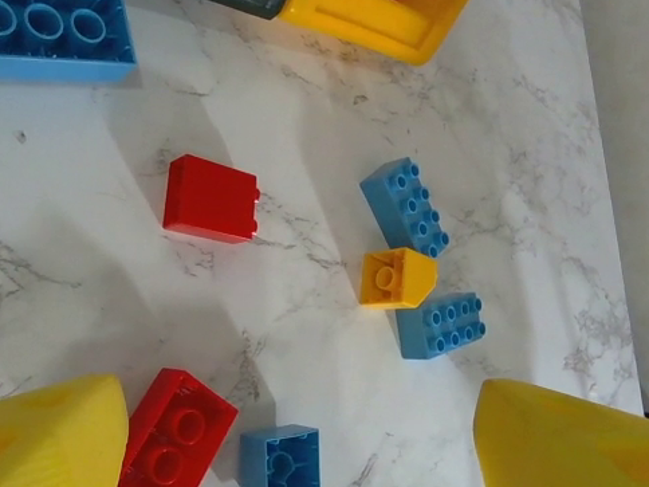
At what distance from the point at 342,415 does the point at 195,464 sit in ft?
0.345

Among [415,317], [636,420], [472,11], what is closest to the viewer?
[636,420]

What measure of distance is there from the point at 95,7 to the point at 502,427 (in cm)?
20.5

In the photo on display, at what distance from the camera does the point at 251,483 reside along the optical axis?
0.228 meters

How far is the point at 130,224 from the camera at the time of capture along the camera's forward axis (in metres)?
0.217

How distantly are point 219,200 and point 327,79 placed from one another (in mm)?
123

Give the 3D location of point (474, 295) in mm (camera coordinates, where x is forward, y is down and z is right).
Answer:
(355, 35, 99)

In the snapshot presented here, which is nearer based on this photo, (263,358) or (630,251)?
(263,358)

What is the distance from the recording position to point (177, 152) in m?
0.237

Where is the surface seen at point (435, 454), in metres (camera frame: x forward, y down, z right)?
(0.337, 0.134, 0.070)

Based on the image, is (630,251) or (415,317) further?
(630,251)

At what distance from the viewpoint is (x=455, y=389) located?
0.360 m

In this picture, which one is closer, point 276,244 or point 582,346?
point 276,244

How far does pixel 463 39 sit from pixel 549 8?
202 millimetres

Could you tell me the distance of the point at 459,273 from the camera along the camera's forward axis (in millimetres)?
383

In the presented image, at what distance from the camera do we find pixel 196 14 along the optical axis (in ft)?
0.832

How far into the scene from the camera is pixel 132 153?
0.222 metres

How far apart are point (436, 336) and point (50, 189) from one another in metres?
0.227

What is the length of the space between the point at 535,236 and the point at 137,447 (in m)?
0.390

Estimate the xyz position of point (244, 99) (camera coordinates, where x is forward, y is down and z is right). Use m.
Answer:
(0.268, -0.074, -0.041)

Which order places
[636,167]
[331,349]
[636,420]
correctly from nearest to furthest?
[636,420] → [331,349] → [636,167]

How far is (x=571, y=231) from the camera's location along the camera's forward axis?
0.527 m

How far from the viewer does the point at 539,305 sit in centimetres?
46.0
